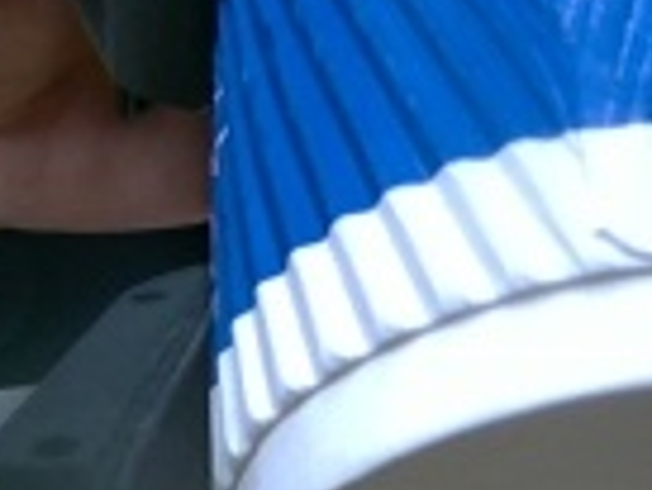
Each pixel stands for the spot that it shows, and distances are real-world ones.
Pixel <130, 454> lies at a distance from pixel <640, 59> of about 42 mm.
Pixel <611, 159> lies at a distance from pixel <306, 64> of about 24 mm.
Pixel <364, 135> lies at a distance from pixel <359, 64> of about 6 mm.
